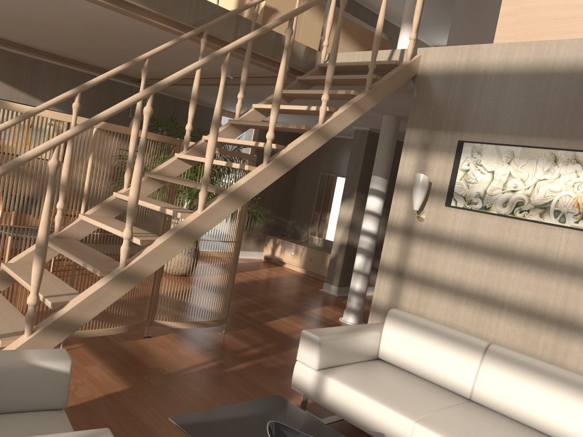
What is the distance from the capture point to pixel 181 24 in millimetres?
3904

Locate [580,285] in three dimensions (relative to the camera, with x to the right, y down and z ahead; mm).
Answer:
(1769, 412, 3210)

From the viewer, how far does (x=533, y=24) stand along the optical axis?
3.74 metres

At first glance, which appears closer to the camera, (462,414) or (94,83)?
(462,414)

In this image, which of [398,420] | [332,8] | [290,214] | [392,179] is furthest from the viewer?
[290,214]

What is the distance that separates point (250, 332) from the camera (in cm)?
500

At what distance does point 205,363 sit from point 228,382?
0.35 meters

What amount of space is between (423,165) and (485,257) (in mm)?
860

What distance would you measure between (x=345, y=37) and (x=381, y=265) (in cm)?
345

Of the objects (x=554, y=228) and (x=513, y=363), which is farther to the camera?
(x=554, y=228)

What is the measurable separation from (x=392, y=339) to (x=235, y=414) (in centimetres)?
136

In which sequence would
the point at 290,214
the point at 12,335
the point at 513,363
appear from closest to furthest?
the point at 12,335
the point at 513,363
the point at 290,214

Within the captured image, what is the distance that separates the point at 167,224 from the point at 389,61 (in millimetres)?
2188

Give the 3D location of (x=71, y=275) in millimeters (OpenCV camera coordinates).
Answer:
(-1531, 395, 3670)

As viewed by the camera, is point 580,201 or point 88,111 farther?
point 88,111

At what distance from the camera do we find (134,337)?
4277 millimetres

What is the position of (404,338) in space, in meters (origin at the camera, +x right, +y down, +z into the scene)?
(0.75, 0.80, 3.50)

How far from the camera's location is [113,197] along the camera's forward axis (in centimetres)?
362

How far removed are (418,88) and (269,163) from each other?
5.19 feet

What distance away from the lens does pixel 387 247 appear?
13.9ft

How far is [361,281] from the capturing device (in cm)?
599

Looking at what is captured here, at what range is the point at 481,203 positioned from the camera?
12.1ft

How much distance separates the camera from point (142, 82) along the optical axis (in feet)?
11.9
